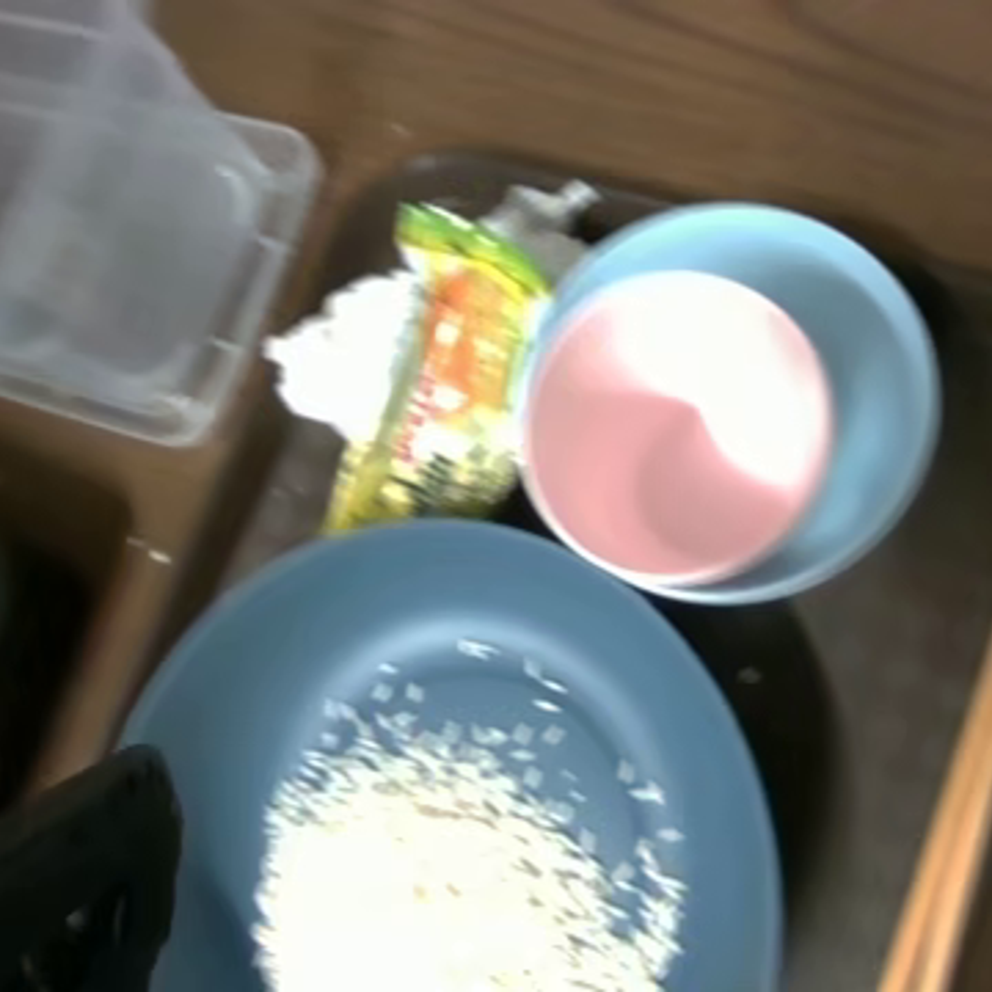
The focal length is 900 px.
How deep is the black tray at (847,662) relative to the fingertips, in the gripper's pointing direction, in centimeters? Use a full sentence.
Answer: Moving straight along its axis, the tool tip reaches the level of the black tray at (847,662) after 16.0 centimeters.
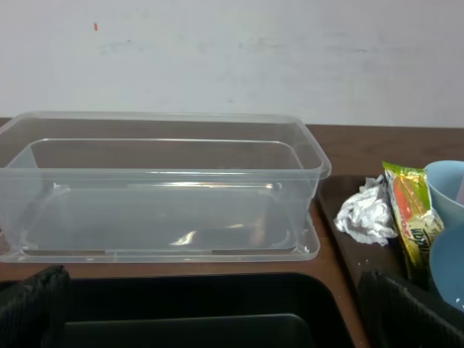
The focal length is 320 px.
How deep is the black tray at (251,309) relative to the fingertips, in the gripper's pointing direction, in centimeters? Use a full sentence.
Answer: Moving straight along its axis, the tool tip reaches the level of the black tray at (251,309) after 11.8 centimeters.
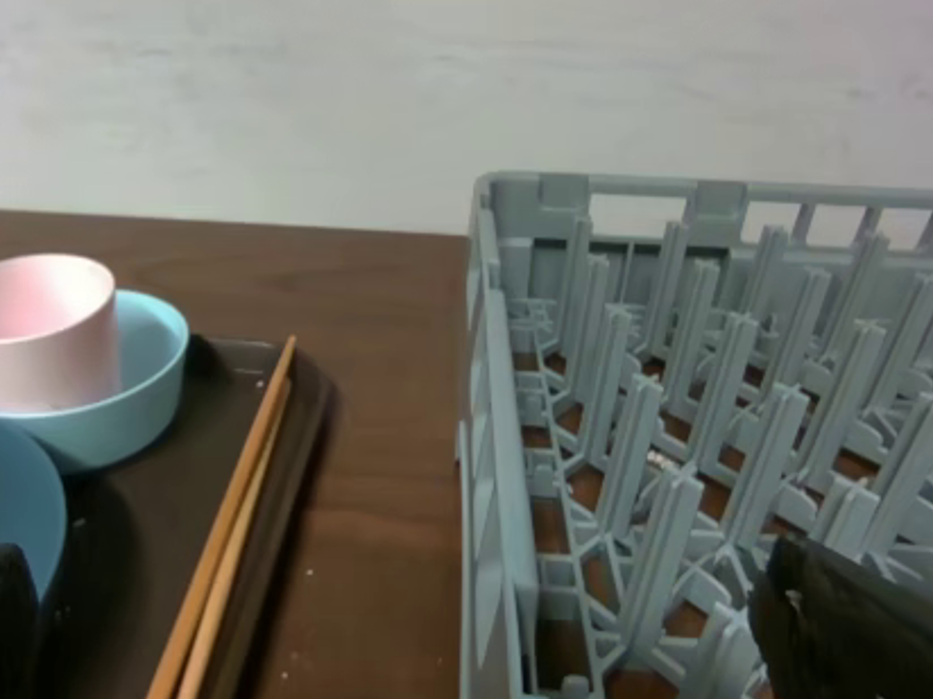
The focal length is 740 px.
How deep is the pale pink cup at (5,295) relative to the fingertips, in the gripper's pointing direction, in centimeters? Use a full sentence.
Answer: Moving straight along its axis, the tool tip reaches the level of the pale pink cup at (5,295) after 24.7 centimeters.
